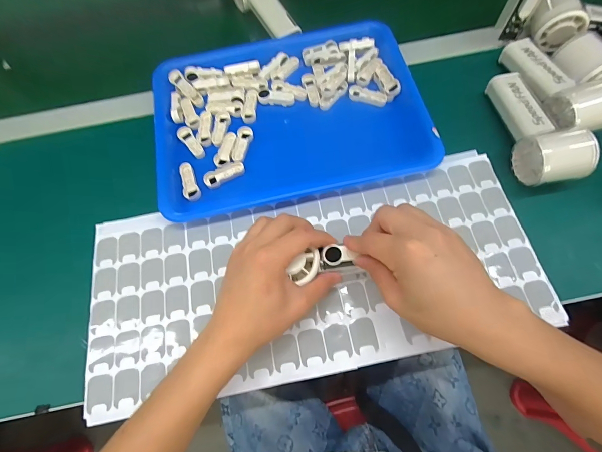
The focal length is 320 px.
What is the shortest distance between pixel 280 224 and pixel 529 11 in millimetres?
436

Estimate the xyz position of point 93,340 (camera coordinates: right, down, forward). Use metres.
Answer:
(-0.215, 0.119, 0.334)

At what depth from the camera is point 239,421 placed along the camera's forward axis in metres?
0.455

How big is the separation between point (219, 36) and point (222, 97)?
2.119 feet

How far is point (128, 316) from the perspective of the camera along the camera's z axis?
34.2 centimetres

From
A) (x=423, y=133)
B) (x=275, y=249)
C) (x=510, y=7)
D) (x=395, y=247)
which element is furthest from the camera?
(x=510, y=7)

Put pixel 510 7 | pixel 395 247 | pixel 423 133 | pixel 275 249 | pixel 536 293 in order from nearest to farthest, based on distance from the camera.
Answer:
pixel 395 247 < pixel 275 249 < pixel 536 293 < pixel 423 133 < pixel 510 7

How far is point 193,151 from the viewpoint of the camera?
41.5 centimetres

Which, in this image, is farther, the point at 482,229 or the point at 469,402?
the point at 469,402

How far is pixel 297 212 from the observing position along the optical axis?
37.7 centimetres

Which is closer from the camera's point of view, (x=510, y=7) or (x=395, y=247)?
(x=395, y=247)

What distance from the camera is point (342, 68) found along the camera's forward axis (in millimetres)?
430

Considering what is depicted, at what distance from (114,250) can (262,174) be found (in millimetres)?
194

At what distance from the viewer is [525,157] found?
35.9 centimetres

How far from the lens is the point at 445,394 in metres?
0.434

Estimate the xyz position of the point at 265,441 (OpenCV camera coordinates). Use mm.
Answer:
(-47, 288, 431)

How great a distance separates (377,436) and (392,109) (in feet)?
1.435

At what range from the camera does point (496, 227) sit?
1.169 feet

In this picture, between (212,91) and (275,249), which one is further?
(212,91)

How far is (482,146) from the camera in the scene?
0.488 metres

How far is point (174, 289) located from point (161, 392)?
125 millimetres

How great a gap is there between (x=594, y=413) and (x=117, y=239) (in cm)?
46.0

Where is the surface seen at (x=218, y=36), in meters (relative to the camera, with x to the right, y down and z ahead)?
(-0.242, -0.557, 0.945)
